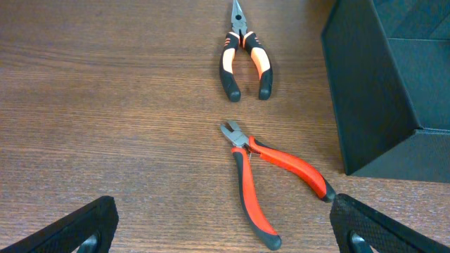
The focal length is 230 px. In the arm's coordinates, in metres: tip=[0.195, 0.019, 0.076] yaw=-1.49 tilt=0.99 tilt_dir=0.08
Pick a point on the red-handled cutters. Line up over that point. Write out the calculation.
Red-handled cutters: at (247, 185)
Spot straight below the gripper: (224, 231)
Gap right in the image ≈ 0.019 m
Gap up in the image ≈ 0.032 m
Image right, in the arm's axes = (cos(yaw), sin(yaw)) = (cos(-1.49), sin(-1.49)) = (0.081, -0.997)
Image up, in the arm's axes = (-sin(yaw), cos(yaw)) = (0.997, 0.081)
Move = gap right × image right + gap up × image up = 0.019 × (0.081, -0.997) + 0.032 × (0.997, 0.081) = (0.033, -0.016) m
Target = tip + move = (0.195, 0.019) + (0.033, -0.016) = (0.228, 0.003) m
Length of the move = √(0.033² + (-0.016)²) = 0.037 m
Lined up to begin with (within 0.02 m)? 0.037 ≥ 0.02, so no
